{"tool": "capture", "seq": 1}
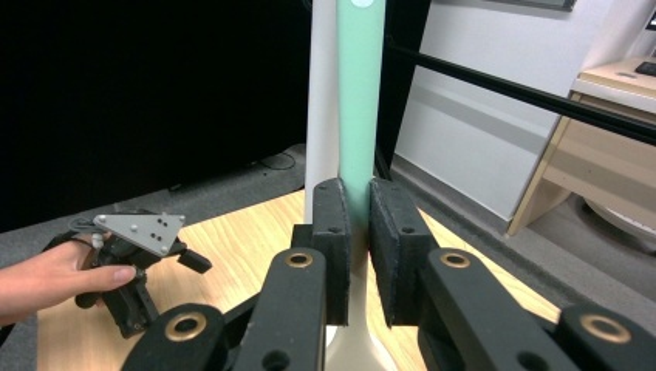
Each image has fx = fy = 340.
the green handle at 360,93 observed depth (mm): 86
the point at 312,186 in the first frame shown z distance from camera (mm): 192
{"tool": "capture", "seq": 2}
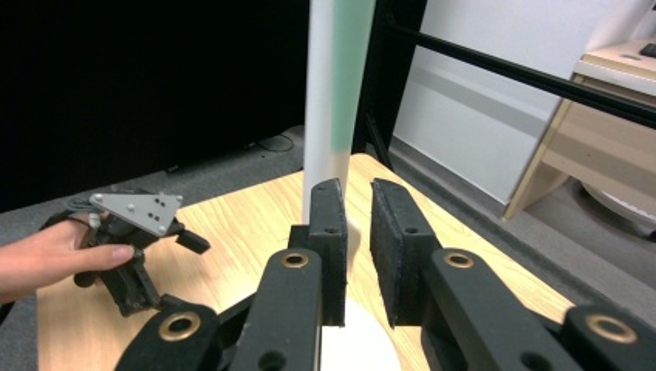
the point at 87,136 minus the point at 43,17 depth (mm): 261
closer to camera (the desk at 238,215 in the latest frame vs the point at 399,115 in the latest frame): desk at 238,215 in the latest frame
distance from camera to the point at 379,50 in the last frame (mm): 1418
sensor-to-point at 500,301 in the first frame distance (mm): 56
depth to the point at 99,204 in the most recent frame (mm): 305
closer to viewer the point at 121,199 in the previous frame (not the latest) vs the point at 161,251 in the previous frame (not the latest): point at 161,251 in the previous frame (not the latest)
